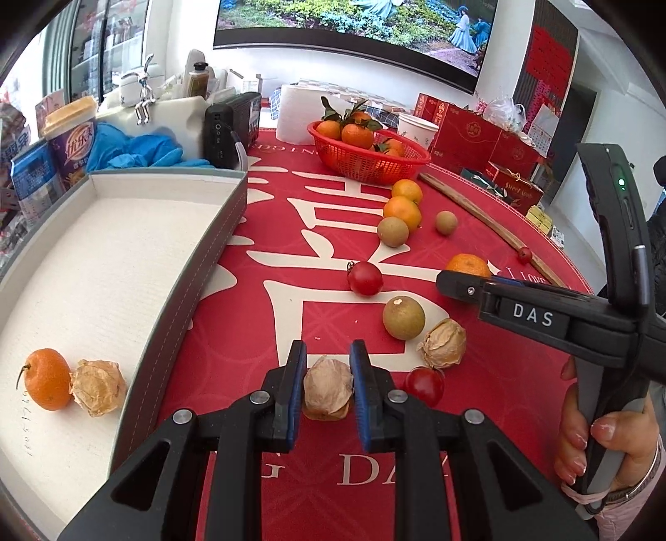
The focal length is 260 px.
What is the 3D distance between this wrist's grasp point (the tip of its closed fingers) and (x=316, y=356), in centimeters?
1.0

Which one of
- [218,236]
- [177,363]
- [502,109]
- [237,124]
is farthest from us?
[502,109]

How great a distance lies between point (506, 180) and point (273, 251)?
1.53m

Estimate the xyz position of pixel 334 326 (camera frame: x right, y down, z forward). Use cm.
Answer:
(0.5, 2.5, 15.3)

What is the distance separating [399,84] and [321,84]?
55.3cm

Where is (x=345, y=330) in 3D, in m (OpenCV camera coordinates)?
(0.012, 0.028, 0.152)

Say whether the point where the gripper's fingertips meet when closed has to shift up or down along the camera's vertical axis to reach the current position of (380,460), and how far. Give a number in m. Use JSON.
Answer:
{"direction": "down", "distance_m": 0.052}

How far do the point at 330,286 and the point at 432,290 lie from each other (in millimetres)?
81

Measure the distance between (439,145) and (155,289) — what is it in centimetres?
146.3

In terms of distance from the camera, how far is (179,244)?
17.2cm

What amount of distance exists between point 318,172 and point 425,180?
165mm

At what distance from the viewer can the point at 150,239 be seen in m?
0.17

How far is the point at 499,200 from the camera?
0.39 m

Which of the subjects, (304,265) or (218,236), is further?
(304,265)

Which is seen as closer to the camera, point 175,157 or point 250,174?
point 175,157

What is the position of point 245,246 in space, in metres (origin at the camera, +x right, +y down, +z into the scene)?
(-0.062, -0.029, 0.188)

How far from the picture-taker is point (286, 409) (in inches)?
2.85

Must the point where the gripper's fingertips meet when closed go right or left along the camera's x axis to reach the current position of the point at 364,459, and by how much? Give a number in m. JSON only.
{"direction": "right", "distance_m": 0.018}

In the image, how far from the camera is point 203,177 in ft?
0.61

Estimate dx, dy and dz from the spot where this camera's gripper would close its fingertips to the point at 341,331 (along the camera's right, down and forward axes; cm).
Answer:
(0.9, -0.7, 2.1)

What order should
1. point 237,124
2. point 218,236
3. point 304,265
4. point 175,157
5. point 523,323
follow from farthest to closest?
point 237,124, point 175,157, point 304,265, point 218,236, point 523,323

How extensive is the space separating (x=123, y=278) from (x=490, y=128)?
1.66m

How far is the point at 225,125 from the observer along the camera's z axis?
212 mm

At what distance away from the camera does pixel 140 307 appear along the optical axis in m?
0.13

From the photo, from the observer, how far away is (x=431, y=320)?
0.17m

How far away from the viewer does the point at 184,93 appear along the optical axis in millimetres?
185

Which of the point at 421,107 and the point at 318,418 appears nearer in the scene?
the point at 318,418
